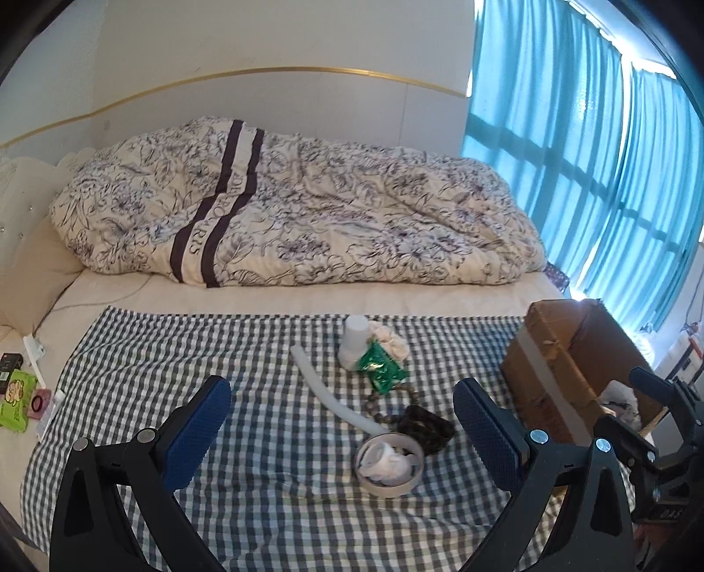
Find a checked cloth. Give the pixel, then the depth in cm. If something is missing from the image, reply N/A.
column 249, row 455, 28.7cm
Which lies at the greater depth: the spot at pixel column 526, row 166 or the spot at pixel column 426, row 451?
the spot at pixel column 526, row 166
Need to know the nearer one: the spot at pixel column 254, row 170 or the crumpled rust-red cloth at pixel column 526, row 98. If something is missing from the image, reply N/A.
N/A
